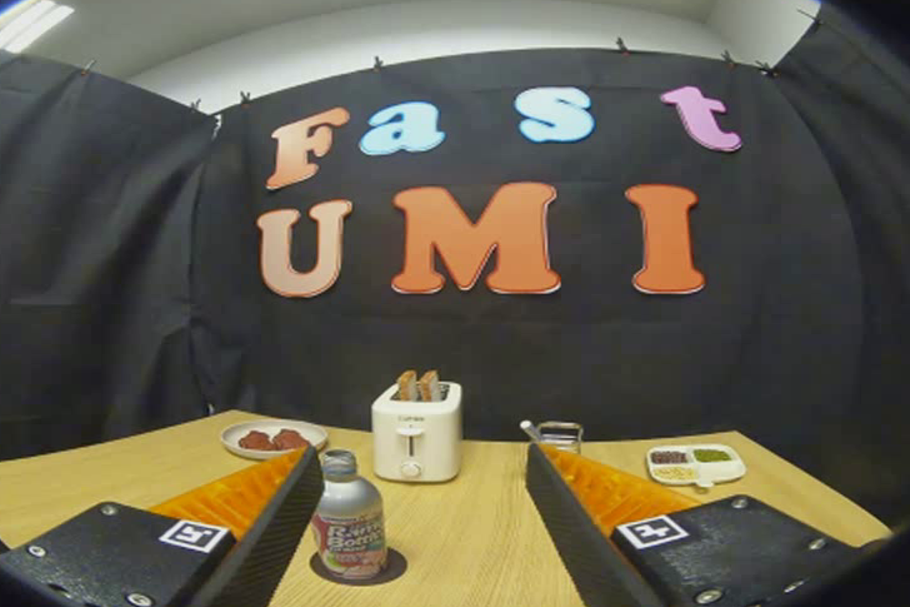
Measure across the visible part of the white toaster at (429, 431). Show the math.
Actual size: about 13.8 cm
Edges: (373, 431), (460, 431)
Apparent size = 460 - 373 = 87 px
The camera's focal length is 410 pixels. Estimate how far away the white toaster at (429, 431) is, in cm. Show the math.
Depth = focal length * actual size / apparent size = 410 * 13.8 / 87 = 65.0 cm
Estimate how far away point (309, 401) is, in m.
1.05
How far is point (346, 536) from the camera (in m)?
0.31
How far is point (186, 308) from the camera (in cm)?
112.3
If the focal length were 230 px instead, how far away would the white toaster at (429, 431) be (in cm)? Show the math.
Depth = focal length * actual size / apparent size = 230 * 13.8 / 87 = 36.5 cm
